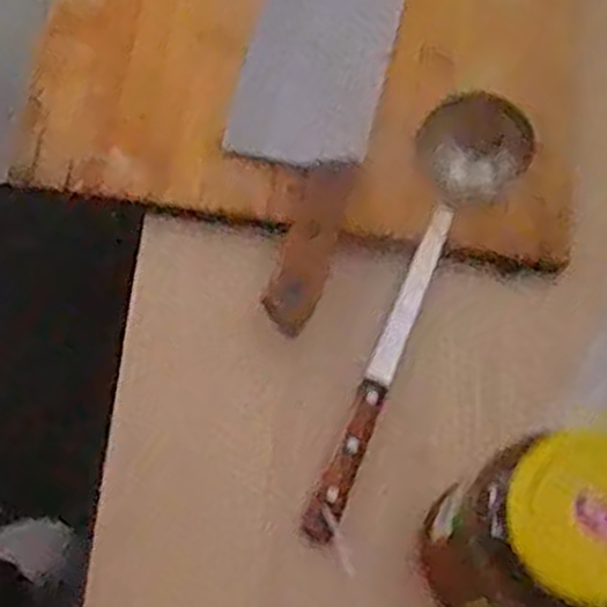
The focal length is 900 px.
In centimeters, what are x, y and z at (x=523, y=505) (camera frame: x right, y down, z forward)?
(9.2, 8.5, 38.3)

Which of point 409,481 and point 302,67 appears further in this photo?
point 302,67

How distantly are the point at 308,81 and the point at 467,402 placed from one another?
0.231 meters

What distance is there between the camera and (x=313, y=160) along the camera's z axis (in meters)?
0.580

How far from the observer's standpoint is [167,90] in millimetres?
602

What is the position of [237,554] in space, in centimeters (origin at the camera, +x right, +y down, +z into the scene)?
(-3.9, 14.8, 52.6)

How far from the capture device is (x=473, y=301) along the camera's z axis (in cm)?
58.1

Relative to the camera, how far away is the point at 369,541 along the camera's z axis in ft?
1.724

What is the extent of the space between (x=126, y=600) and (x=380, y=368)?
8.01 inches

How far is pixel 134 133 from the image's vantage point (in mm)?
590

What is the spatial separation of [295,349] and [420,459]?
0.099m

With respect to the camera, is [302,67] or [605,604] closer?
[605,604]

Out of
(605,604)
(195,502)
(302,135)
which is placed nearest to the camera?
(605,604)

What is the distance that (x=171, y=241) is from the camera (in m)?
0.571

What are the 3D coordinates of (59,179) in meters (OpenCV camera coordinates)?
(-0.159, -0.080, 0.578)

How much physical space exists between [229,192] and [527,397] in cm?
22.5

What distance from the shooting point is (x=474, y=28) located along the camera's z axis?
2.129 feet

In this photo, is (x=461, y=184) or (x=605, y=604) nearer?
(x=605, y=604)

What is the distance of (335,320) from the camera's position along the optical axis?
549mm

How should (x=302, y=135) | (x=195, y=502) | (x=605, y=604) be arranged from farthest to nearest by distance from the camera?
(x=302, y=135)
(x=195, y=502)
(x=605, y=604)

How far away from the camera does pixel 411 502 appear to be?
1.742 ft

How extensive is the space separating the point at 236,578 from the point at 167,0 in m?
0.390

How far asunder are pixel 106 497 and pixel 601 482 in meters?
0.279
